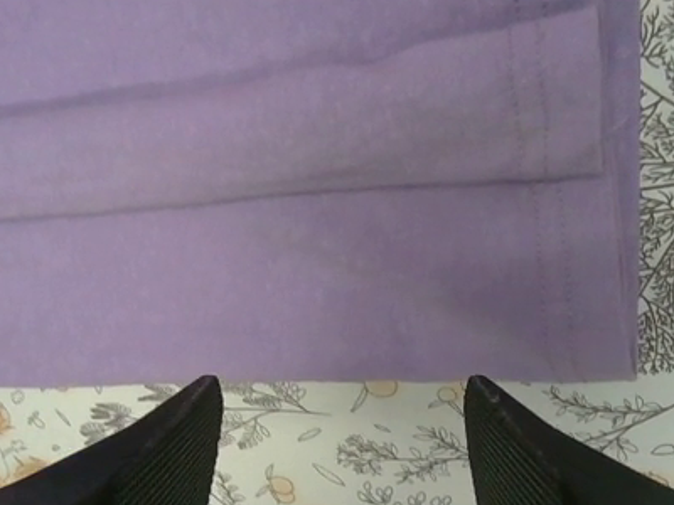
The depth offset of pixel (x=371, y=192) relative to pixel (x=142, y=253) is -3.2 cm.
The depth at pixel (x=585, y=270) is 18.1 cm.
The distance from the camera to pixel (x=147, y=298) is 23.4 cm.
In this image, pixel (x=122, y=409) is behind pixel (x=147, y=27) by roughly 6.3 cm.
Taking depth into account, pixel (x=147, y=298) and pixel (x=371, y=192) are 9.2 cm apart.
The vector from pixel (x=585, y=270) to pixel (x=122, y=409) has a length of 18.2 cm.
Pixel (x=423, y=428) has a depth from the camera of 22.2 cm.
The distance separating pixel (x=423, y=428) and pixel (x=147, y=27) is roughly 15.3 cm.
